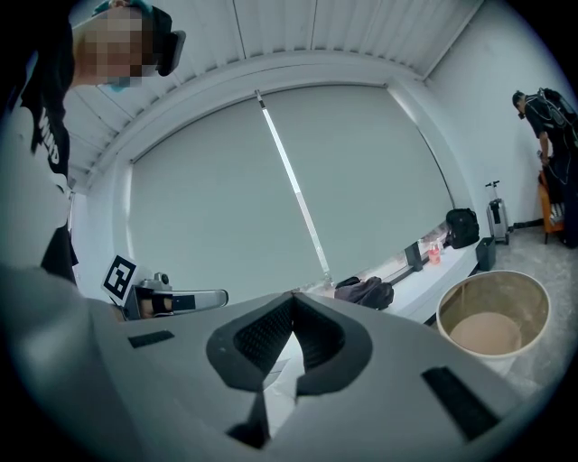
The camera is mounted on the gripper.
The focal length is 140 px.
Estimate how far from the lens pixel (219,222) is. About 92.7 centimeters.
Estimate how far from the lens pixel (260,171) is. About 97.4 centimeters.
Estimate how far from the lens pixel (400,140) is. About 105.9 centimeters.
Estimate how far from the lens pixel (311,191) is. About 96.1 centimeters.
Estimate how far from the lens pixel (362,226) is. About 94.0 centimeters.
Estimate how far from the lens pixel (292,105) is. About 106.1 centimeters.
